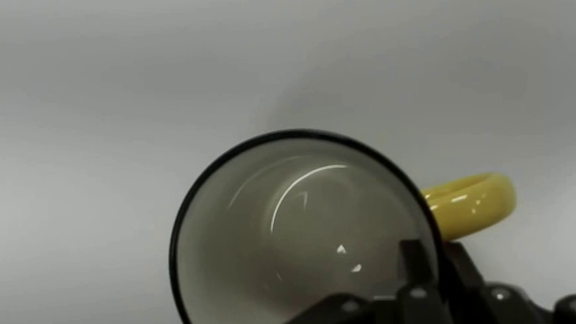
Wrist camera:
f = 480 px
the handle @ [475, 203] tip-to-tip length	1.3 inches
grip width for the handle @ [475, 203]	0.8 inches
